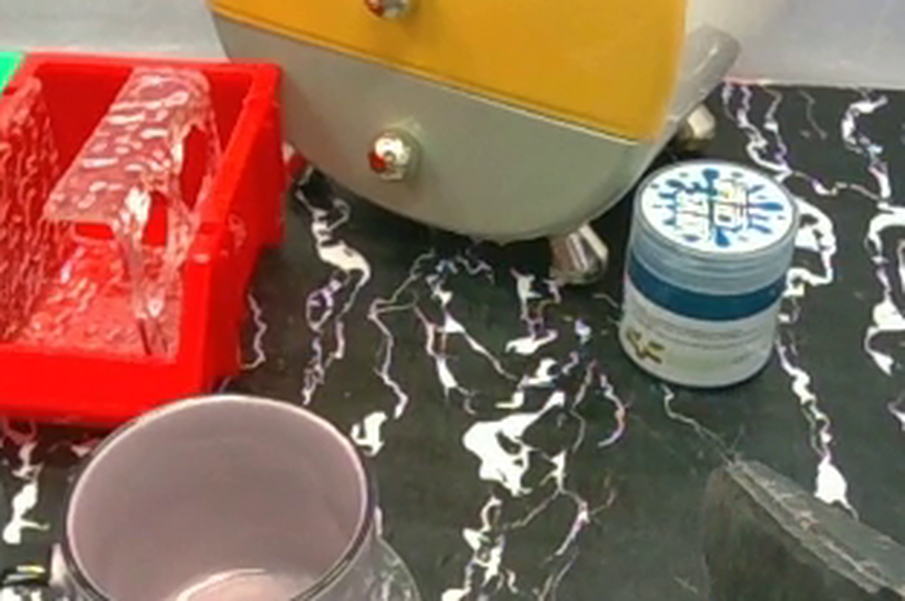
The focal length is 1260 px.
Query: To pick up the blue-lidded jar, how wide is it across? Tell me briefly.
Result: Somewhere near 6.0 cm.
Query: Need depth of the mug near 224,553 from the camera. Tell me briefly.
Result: Roughly 42.7 cm from the viewpoint.
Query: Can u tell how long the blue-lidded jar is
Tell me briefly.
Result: Approximately 9.0 cm.
